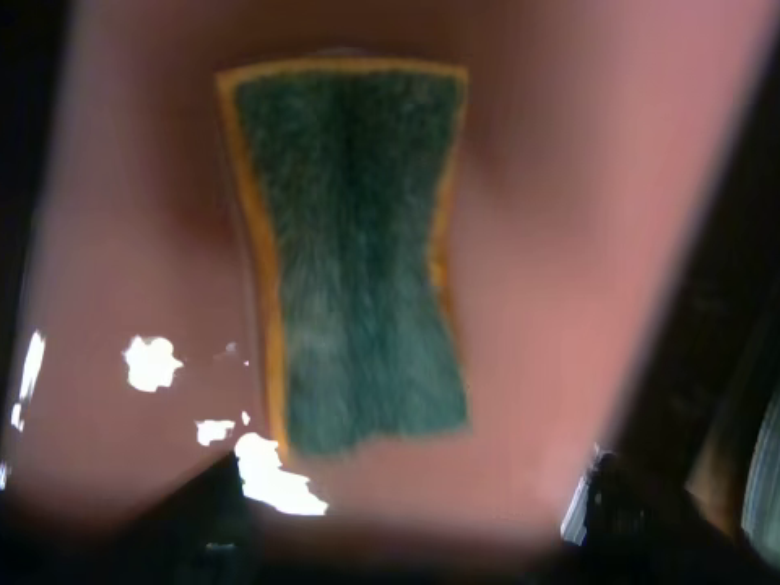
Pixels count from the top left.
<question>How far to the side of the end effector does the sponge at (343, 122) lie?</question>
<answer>1.5 cm to the left.</answer>
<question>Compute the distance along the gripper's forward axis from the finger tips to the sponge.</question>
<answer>3.2 cm.</answer>
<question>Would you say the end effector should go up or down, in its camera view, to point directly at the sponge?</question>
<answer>Up.</answer>
